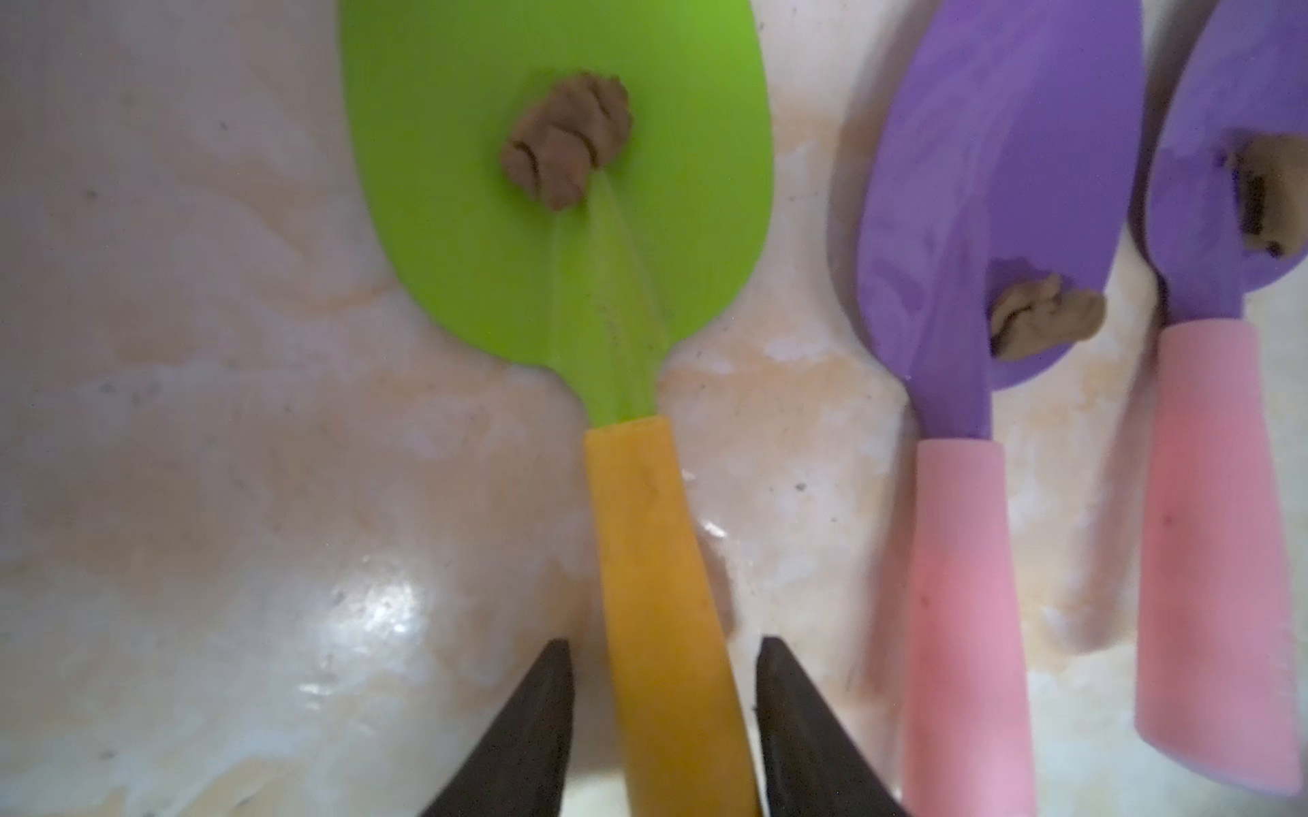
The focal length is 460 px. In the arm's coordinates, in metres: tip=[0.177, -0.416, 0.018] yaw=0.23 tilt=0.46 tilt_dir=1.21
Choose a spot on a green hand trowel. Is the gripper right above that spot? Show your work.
Green hand trowel: pixel (552, 233)
Spot straight below the gripper: (661, 663)
Gap right in the picture ≈ -0.020 m
Gap up in the picture ≈ 0.081 m
Picture right, in the arm's axes = (cos(yaw), sin(yaw)) = (cos(0.23), sin(0.23)) = (0.974, 0.228)
Picture up, in the arm's axes = (-sin(yaw), cos(yaw)) = (-0.228, 0.974)
Move = gap right × picture right + gap up × picture up = -0.020 × (0.974, 0.228) + 0.081 × (-0.228, 0.974) = (-0.038, 0.074) m
New position = tip + move = (0.177, -0.416) + (-0.038, 0.074) = (0.139, -0.342) m
Length of the move = √((-0.038)² + 0.074²) = 0.083 m
Lined up (within 0.02 m)? 0.083 ≥ 0.02, so no
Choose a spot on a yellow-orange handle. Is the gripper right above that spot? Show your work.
Yellow-orange handle: pixel (658, 566)
Spot straight below the gripper: (661, 663)
Gap right in the picture ≈ -0.005 m
Gap up in the picture ≈ 0.026 m
Picture right, in the arm's axes = (cos(yaw), sin(yaw)) = (cos(0.23), sin(0.23)) = (0.974, 0.228)
Picture up, in the arm's axes = (-sin(yaw), cos(yaw)) = (-0.228, 0.974)
Move = gap right × picture right + gap up × picture up = -0.005 × (0.974, 0.228) + 0.026 × (-0.228, 0.974) = (-0.011, 0.024) m
New position = tip + move = (0.177, -0.416) + (-0.011, 0.024) = (0.166, -0.392) m
Length of the move = √((-0.011)² + 0.024²) = 0.026 m
Lined up (within 0.02 m)? 0.026 ≥ 0.02, so no
